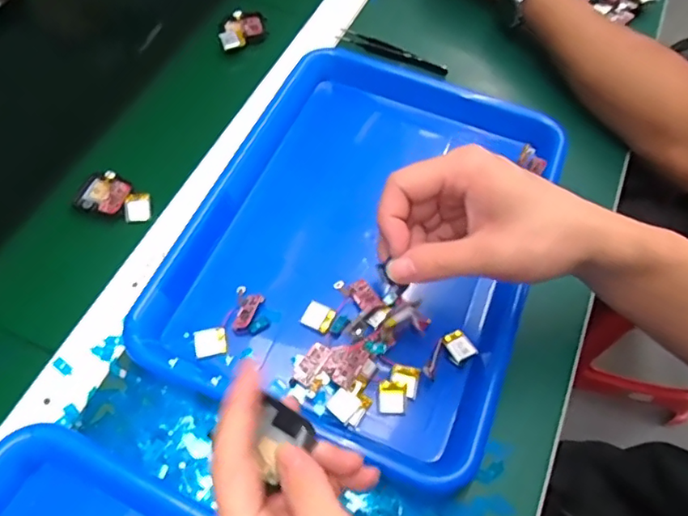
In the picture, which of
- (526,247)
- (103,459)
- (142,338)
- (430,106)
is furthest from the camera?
(430,106)

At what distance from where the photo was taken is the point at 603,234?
0.978ft

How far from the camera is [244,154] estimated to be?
44.9cm

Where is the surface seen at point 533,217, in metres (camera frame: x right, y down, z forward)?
(0.098, -0.021, 0.288)

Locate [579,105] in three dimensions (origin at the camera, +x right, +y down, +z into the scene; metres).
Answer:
(0.225, -0.146, 0.530)

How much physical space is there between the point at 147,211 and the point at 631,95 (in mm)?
418

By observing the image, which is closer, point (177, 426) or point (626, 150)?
point (177, 426)

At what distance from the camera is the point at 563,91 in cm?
53.9

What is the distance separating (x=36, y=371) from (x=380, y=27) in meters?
0.464

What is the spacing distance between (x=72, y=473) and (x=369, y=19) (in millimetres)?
502

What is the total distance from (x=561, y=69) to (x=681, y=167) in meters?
0.145

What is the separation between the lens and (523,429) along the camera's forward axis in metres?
0.387

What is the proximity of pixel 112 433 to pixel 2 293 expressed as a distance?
0.448 ft

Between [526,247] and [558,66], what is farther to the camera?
[558,66]

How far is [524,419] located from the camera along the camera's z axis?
39.3cm

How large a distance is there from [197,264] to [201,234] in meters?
0.023

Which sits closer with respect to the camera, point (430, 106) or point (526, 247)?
point (526, 247)

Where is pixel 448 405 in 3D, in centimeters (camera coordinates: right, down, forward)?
(7.1, 10.1, 38.1)

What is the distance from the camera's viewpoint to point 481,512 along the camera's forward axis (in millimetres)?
351

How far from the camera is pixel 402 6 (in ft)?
1.949

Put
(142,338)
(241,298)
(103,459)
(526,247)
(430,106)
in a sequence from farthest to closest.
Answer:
(430,106) > (241,298) > (142,338) > (103,459) > (526,247)

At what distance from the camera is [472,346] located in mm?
396

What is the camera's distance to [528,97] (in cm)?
56.1
